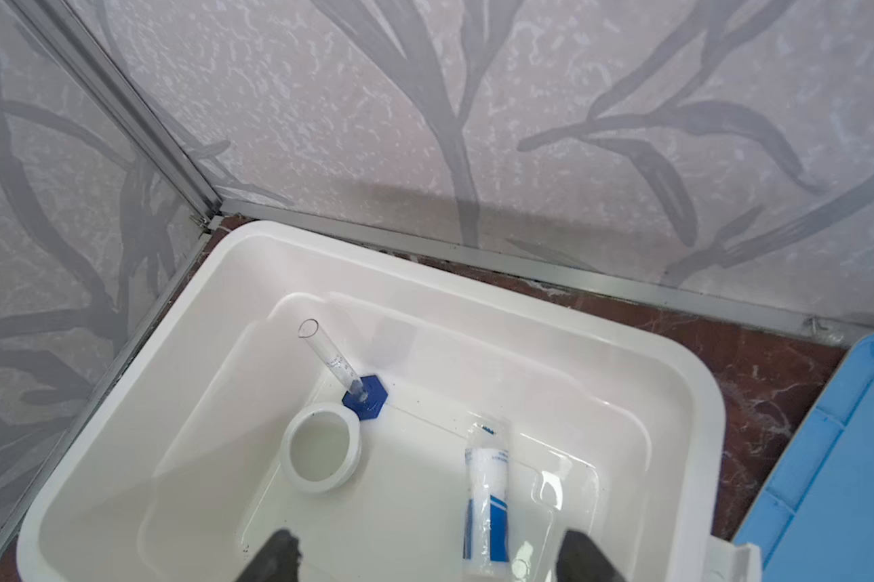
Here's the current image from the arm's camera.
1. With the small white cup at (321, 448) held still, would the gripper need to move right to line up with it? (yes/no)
No
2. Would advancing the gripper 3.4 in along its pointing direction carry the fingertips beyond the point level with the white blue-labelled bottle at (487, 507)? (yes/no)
No
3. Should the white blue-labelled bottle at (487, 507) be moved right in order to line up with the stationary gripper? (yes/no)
No
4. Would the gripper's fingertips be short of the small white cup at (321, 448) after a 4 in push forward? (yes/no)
Yes
